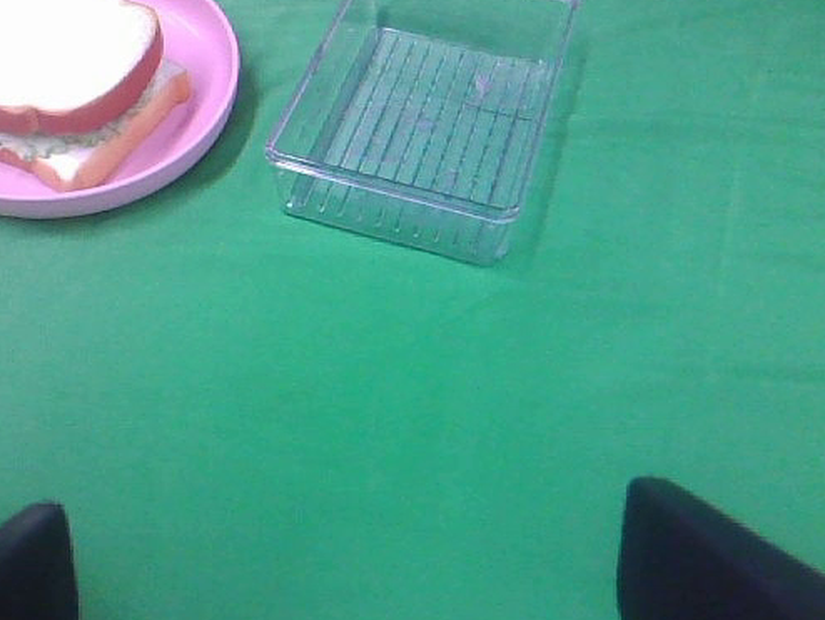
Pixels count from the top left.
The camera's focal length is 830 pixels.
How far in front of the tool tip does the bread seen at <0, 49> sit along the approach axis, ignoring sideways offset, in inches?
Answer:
About 14.7 in.
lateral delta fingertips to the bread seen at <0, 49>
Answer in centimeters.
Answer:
Roughly 16.8 cm to the left.
